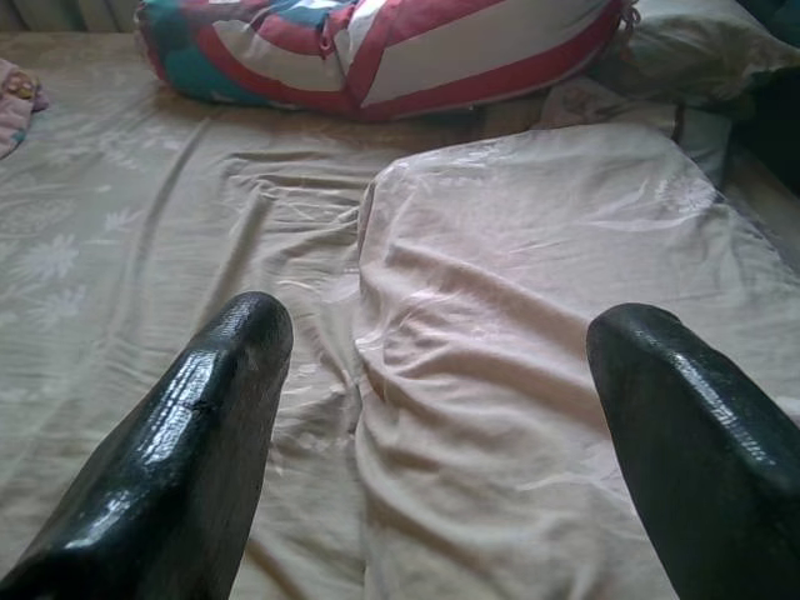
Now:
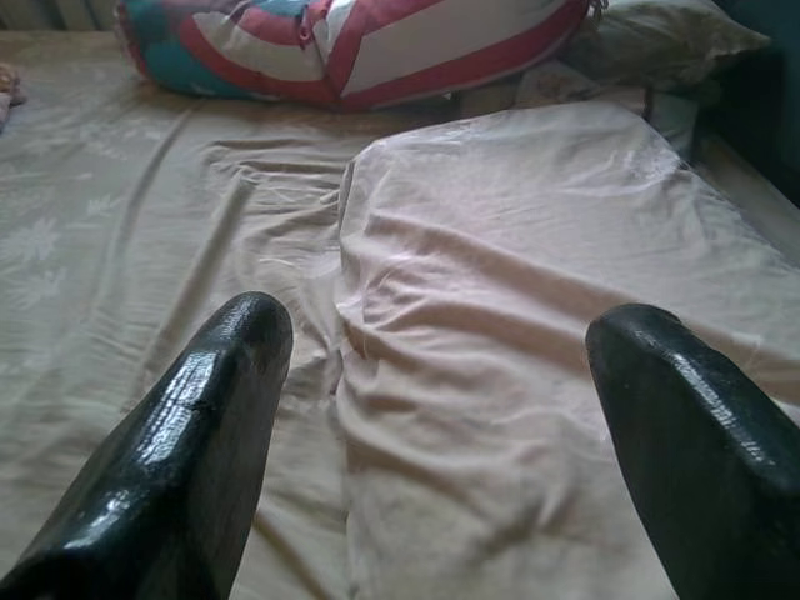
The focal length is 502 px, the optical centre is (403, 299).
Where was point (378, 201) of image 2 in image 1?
[399, 230]
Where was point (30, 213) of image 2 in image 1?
[50, 227]
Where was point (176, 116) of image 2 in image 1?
[195, 125]
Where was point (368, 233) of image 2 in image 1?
[388, 263]
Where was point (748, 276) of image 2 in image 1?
[789, 329]
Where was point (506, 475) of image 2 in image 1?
[533, 552]
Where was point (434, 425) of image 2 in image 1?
[457, 489]
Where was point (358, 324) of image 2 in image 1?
[378, 367]
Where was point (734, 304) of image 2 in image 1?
[775, 362]
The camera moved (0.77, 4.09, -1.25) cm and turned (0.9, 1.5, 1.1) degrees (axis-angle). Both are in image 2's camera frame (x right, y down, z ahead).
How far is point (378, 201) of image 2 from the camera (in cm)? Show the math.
Same point in image 1: (399, 230)
Lens distortion: small
Corrected for the turn = (399, 230) rotated by (-0.9, -1.5, -1.1) degrees = (385, 238)
Shift in y = 238 − 201 = 37 px
Pixels from centre = 238 − 299 = -61 px
Depth = (focal length × move down − pixels from centre × move ahead) ÷ shift = (502 × 4.09 − (-61) × (-1.25)) ÷ 37 = (2053.18 − 76.25) ÷ 37 = 1976.93 ÷ 37 = 53.4 cm
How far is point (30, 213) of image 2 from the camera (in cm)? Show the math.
Same point in image 1: (50, 227)
Lens distortion: small
Corrected for the turn = (50, 227) rotated by (-0.9, -1.5, -1.1) degrees = (29, 241)
Shift in y = 241 − 213 = 28 px
Pixels from centre = 241 − 299 = -58 px
Depth = (focal length × move down − pixels from centre × move ahead) ÷ shift = (502 × 4.09 − (-58) × (-1.25)) ÷ 28 = (2053.18 − 72.5) ÷ 28 = 1980.68 ÷ 28 = 70.7 cm
